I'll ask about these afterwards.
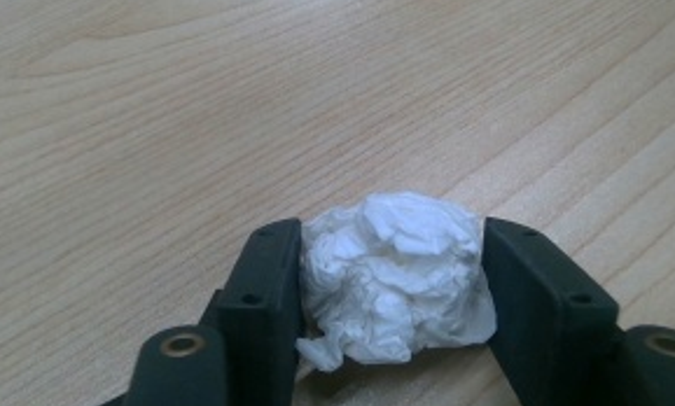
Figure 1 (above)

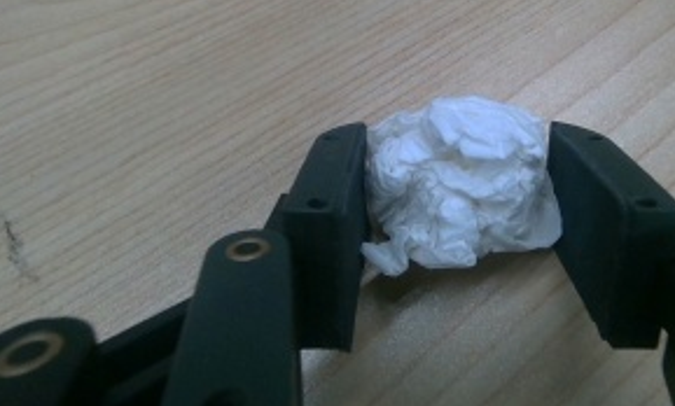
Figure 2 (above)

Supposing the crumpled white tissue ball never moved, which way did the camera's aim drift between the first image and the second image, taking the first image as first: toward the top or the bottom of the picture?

the bottom

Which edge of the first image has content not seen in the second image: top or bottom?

top

